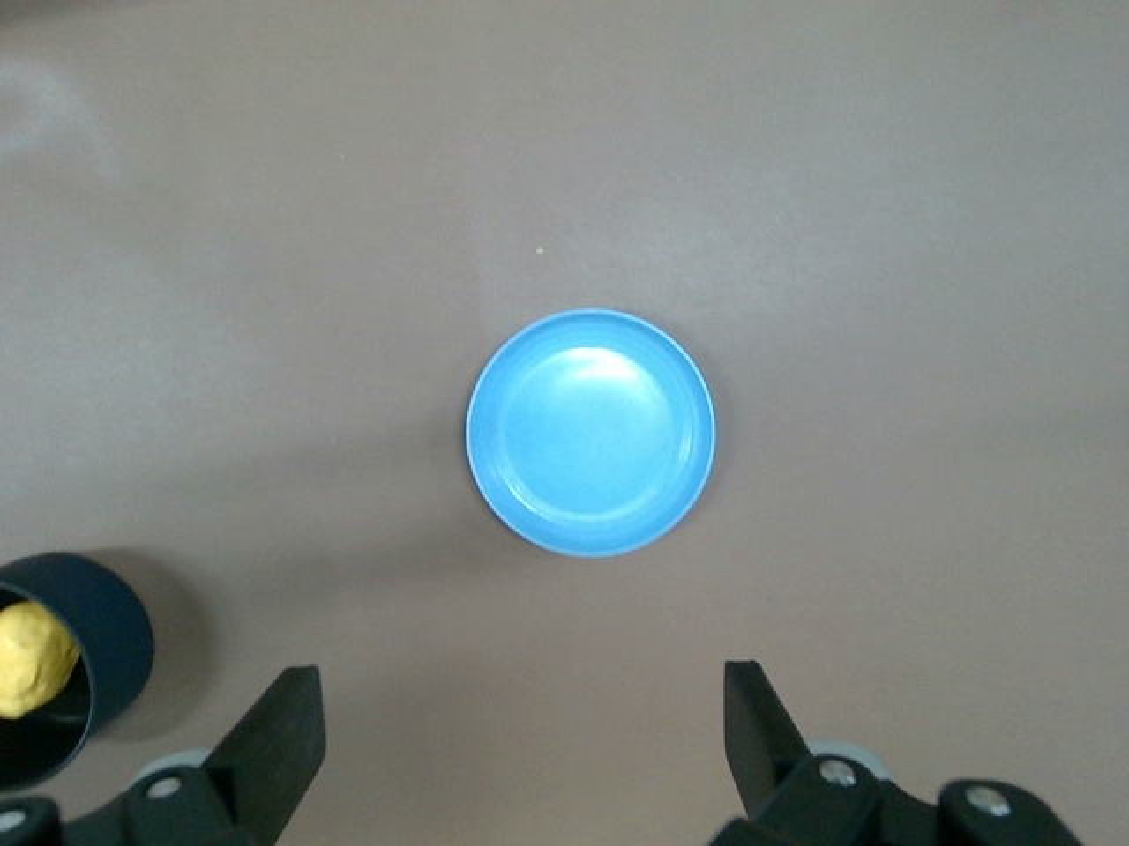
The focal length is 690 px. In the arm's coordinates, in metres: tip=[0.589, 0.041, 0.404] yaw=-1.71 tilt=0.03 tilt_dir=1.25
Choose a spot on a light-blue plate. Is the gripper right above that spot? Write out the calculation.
Light-blue plate: pixel (590, 418)
Where the gripper would land: (566, 445)
Gap right in the picture ≈ 0.019 m
Gap up in the picture ≈ 0.021 m
Picture right, in the arm's axes = (cos(yaw), sin(yaw)) = (cos(-1.71), sin(-1.71)) = (-0.139, -0.990)
Picture up, in the arm's axes = (-sin(yaw), cos(yaw)) = (0.990, -0.139)
Move = gap right × picture right + gap up × picture up = 0.019 × (-0.139, -0.990) + 0.021 × (0.990, -0.139) = (0.018, -0.022) m
Goal = tip + move = (0.589, 0.041) + (0.018, -0.022) = (0.607, 0.019) m
Distance to move = √(0.018² + (-0.022)²) = 0.028 m
Lined up (within 0.02 m)? 0.028 ≥ 0.02, so no
